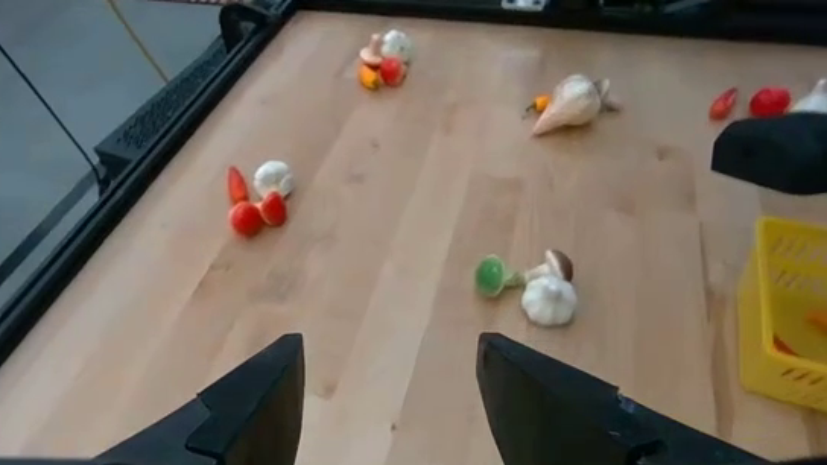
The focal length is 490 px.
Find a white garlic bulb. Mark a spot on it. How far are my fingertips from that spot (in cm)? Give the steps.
Where the fingertips would meet: at (391, 364), depth: about 11.0 cm
White garlic bulb: at (549, 298), depth: about 34.0 cm
Forward = object depth - fingertip depth = 34.0 - 11.0 = 23.0 cm
Right of the fingertips: about 13.0 cm
Down from the fingertips: about -0.5 cm
Straight-line distance = sqrt(forward^2 + right^2 + down^2) = sqrt(23.0^2 + 13.0^2 + (-0.5)^2) = 26.4 cm
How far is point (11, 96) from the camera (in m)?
2.480
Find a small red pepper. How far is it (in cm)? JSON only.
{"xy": [773, 98], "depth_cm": 45.3}
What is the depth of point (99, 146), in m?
1.050
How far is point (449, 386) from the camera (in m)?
0.333
